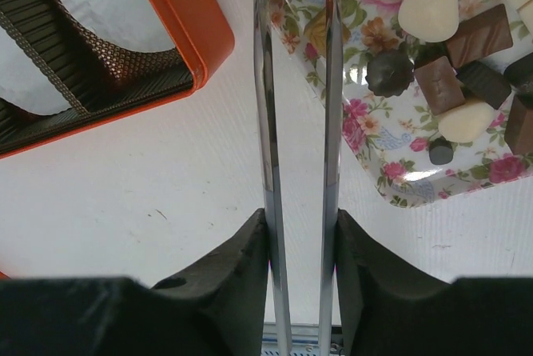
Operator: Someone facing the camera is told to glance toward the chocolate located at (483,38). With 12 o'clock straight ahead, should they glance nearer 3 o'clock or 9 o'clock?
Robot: 9 o'clock
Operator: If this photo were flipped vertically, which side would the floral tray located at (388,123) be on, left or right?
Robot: Right
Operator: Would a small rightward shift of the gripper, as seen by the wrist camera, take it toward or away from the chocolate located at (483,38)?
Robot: Toward
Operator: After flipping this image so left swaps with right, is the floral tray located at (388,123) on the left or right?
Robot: Left
